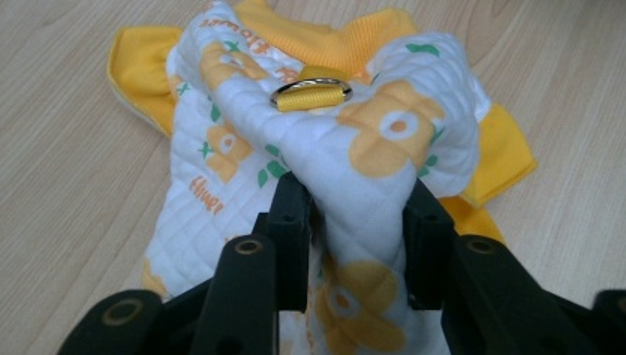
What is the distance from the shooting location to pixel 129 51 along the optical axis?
0.537 ft

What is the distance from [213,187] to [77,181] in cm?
8.6

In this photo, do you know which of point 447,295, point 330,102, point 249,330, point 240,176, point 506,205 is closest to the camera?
point 249,330

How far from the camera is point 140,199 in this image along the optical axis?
6.62 inches

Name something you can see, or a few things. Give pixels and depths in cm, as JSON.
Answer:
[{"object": "quilted garment", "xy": [348, 147], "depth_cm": 8.7}]

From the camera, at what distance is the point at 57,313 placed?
0.16 meters

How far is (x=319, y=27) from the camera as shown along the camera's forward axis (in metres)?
0.16

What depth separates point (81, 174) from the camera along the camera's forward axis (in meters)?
0.17

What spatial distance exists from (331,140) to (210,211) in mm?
71

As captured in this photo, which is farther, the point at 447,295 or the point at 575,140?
the point at 575,140

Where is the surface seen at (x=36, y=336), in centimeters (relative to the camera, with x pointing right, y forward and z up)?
(-13.1, 15.4, -7.6)

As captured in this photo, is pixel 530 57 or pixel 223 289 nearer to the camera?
pixel 223 289

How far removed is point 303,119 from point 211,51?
6.1 cm

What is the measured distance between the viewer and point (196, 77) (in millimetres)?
147

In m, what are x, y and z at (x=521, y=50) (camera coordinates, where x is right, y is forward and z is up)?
(0.124, 0.191, 0.076)

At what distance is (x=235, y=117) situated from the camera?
0.11 m

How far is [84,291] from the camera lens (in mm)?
158

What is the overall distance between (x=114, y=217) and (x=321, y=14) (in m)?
0.16
